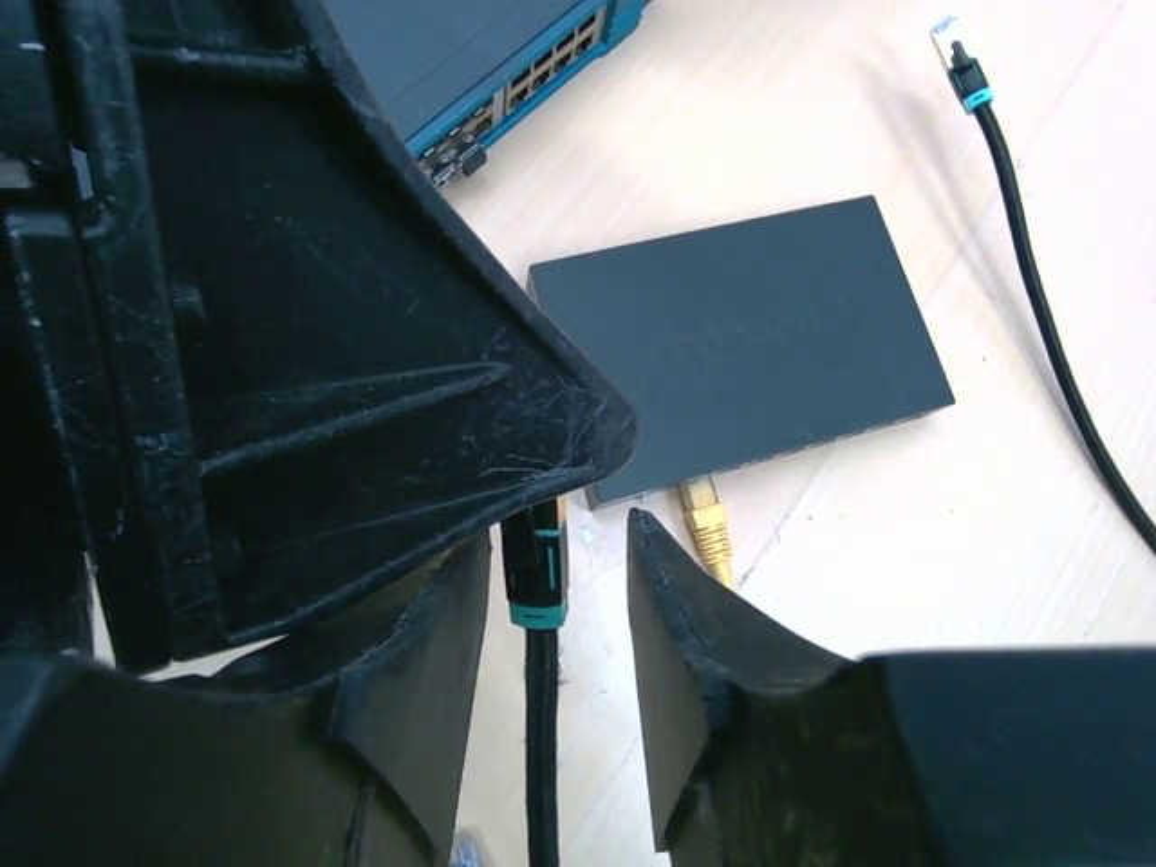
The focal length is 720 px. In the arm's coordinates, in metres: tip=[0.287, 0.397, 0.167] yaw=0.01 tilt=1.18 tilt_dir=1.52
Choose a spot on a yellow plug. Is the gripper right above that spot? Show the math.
Yellow plug: at (705, 510)
Spot straight below the gripper: (556, 530)
Offset right in the picture ≈ 0.068 m
Offset up in the picture ≈ 0.029 m
Picture right, in the arm's axes = (cos(yaw), sin(yaw)) = (cos(0.01), sin(0.01)) = (1.000, 0.010)
Picture up, in the arm's axes = (-sin(yaw), cos(yaw)) = (-0.010, 1.000)
Move = offset right × picture right + offset up × picture up = 0.068 × (1.000, 0.010) + 0.029 × (-0.010, 1.000) = (0.068, 0.030) m
New position = tip + move = (0.287, 0.397) + (0.068, 0.030) = (0.355, 0.427) m
Length of the move = √(0.068² + 0.030²) = 0.074 m
Lined up (within 0.02 m)? 0.074 ≥ 0.02, so no
